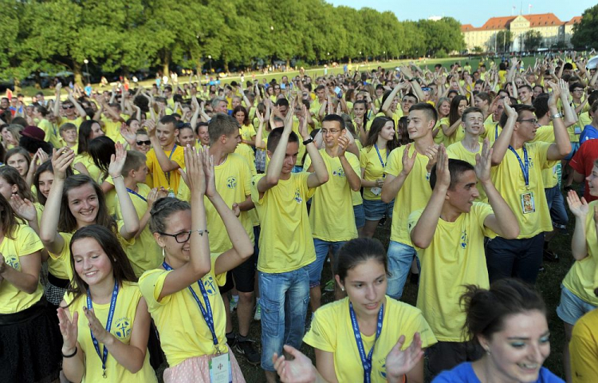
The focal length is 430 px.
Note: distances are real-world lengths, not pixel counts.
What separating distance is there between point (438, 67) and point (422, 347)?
19397mm

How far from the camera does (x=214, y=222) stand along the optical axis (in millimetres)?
4430

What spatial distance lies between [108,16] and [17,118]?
39.3 m

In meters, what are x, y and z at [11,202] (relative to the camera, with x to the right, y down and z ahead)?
(-2.59, 0.10, 3.88)

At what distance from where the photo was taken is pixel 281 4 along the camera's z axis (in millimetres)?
66188

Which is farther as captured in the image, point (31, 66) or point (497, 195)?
point (31, 66)

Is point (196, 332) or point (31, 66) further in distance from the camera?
point (31, 66)

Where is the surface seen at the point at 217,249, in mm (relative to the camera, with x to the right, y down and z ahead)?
(-847, 599, 4465)

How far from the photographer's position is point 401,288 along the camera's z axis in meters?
4.11

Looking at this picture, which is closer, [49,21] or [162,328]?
[162,328]

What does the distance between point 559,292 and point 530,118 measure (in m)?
2.20

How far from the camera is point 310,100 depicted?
39.5 feet

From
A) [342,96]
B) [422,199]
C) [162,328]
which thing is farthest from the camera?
[342,96]

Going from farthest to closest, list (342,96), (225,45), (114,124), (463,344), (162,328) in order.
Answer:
(225,45), (342,96), (114,124), (463,344), (162,328)

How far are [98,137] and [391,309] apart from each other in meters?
3.96

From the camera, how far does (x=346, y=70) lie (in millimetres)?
31891

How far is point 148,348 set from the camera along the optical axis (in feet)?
11.0

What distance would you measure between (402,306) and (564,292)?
1.68 meters

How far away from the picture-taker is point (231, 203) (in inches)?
182

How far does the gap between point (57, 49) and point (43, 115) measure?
32.8 meters

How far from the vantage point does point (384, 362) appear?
2402 mm

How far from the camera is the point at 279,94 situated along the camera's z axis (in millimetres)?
15062

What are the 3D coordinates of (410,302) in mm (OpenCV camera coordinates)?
(1323, 1313, 5121)
